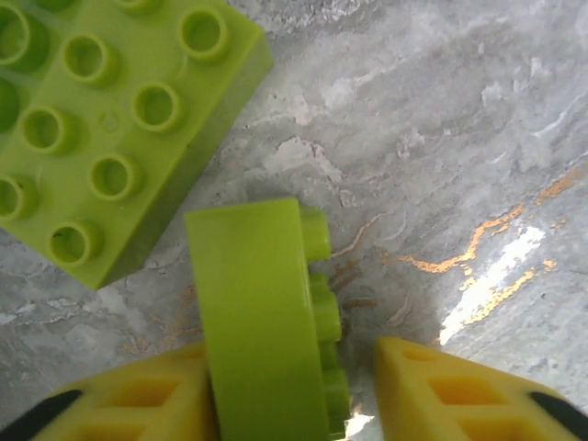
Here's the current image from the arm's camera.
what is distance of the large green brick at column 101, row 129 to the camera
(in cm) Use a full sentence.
The distance between the lens and the large green brick at column 101, row 129 is 7.2 cm.
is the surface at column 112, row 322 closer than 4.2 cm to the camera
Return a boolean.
false
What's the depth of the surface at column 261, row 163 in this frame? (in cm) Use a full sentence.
Seen from the camera, the surface at column 261, row 163 lies at a depth of 9.0 cm.
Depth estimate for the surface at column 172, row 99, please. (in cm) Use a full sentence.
The depth of the surface at column 172, row 99 is 6.7 cm.
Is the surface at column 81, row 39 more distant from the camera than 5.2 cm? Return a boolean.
true
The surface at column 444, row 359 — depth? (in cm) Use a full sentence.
Seen from the camera, the surface at column 444, row 359 lies at a depth of 7.5 cm.
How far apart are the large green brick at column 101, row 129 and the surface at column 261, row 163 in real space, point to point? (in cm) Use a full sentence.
In the real scene, the large green brick at column 101, row 129 and the surface at column 261, row 163 are separated by 3.6 cm, point to point.
